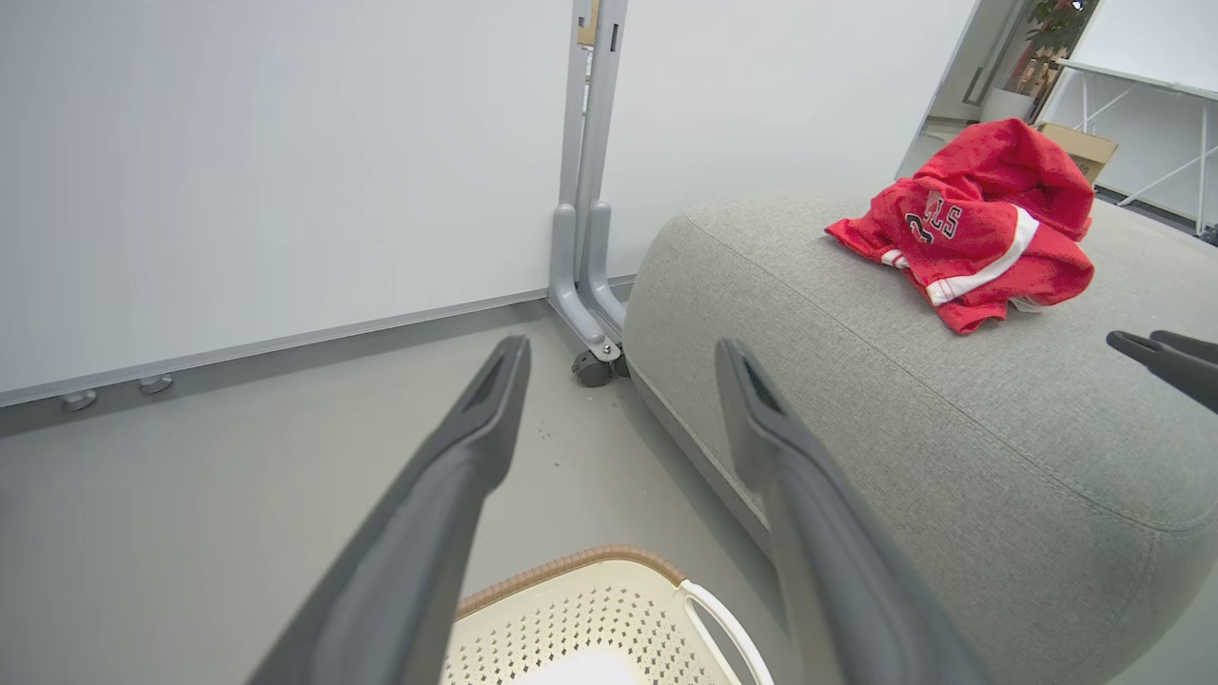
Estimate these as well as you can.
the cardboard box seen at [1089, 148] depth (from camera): 2.4 metres
